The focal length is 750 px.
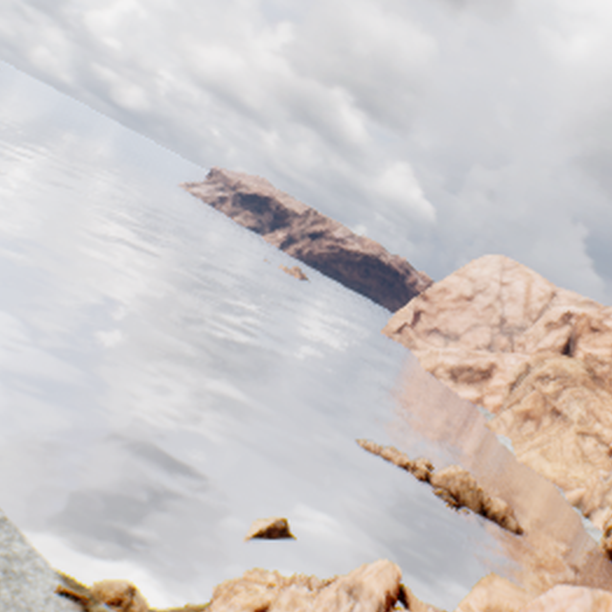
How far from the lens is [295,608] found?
32.6 m

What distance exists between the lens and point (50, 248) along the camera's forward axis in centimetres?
8361

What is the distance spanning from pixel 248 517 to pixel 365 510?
13.1 metres

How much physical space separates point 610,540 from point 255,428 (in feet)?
134

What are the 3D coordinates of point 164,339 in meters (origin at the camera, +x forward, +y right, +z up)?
(72.96, -12.27, -2.42)

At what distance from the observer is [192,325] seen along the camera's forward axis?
83.1m

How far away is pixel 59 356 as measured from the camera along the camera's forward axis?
55925 mm

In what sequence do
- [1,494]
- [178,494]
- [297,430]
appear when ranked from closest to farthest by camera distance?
[1,494]
[178,494]
[297,430]

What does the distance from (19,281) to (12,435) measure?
2824cm

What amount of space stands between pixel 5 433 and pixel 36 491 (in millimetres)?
5018

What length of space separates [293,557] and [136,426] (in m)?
13.3

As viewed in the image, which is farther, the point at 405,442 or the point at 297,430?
the point at 405,442

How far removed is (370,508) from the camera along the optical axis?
191 ft

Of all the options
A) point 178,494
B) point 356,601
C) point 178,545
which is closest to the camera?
point 356,601

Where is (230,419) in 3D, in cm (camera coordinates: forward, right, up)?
(6127, -521, -809)

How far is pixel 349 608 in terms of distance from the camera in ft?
103

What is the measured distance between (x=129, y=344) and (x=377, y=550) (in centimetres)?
2721

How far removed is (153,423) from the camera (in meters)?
52.8

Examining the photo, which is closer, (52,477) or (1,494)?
(1,494)

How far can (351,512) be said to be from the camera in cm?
5549

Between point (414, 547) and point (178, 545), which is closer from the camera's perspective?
point (178, 545)

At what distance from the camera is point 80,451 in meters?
44.4

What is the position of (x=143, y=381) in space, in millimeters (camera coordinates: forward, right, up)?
(59527, -11373, -4985)
